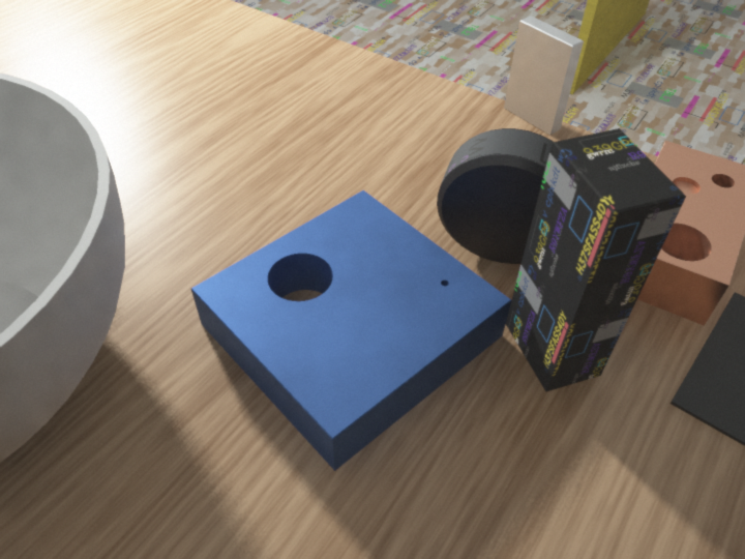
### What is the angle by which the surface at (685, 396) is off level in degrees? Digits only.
0

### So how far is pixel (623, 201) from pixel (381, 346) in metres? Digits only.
0.140

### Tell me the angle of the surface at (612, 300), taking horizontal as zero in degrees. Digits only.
90

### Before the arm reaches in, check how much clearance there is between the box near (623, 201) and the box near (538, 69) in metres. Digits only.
0.183

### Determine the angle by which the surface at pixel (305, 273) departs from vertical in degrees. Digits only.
0

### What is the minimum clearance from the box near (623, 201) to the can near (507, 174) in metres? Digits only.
0.026

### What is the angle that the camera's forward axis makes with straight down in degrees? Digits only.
42

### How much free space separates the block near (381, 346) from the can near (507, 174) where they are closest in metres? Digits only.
0.021

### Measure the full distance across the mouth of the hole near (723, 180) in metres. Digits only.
0.014

